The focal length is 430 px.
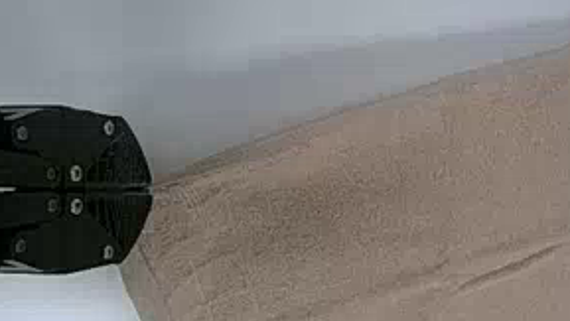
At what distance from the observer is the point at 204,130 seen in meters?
0.243

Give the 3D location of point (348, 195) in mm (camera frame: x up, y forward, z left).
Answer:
(-24, 280, -42)

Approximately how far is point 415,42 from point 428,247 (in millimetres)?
145

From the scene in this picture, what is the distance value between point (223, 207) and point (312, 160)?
0.061 m

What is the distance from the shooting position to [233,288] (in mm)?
274

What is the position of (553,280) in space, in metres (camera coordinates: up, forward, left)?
(-0.104, 0.358, -0.233)

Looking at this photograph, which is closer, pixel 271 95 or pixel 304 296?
pixel 271 95

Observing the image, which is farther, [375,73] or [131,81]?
[375,73]

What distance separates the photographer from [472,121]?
29.0cm

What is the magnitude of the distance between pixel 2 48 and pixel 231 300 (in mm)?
189

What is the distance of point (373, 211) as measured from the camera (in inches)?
11.33

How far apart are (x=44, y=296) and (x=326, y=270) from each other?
0.173m

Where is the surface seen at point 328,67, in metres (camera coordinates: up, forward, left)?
(0.054, 0.253, -0.026)

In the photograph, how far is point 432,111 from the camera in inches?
11.00

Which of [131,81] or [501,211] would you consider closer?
[131,81]

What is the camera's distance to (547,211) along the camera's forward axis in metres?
0.331

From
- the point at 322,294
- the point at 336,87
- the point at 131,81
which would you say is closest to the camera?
the point at 131,81

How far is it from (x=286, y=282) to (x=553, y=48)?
24.3 centimetres

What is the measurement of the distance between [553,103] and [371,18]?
15.7 centimetres

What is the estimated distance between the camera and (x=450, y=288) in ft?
1.067

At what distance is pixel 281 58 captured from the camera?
24.4cm

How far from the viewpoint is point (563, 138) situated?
1.031ft

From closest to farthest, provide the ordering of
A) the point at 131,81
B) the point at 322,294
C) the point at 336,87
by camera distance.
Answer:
the point at 131,81 < the point at 336,87 < the point at 322,294
